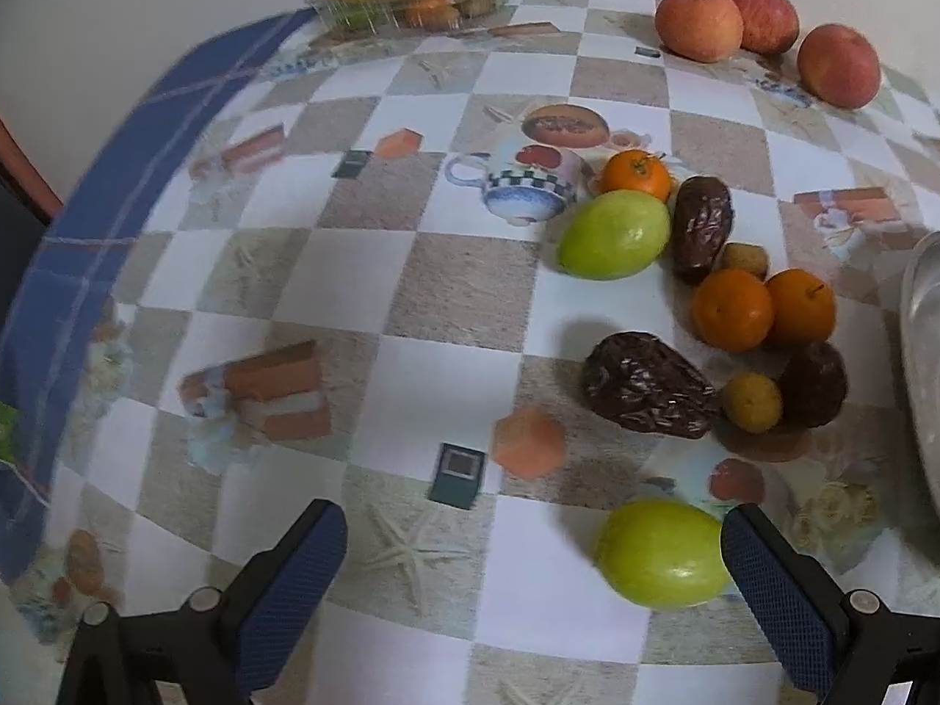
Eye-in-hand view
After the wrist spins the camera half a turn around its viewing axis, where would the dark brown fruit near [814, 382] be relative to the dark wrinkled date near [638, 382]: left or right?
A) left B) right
A
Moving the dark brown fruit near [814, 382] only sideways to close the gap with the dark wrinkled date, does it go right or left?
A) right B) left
B
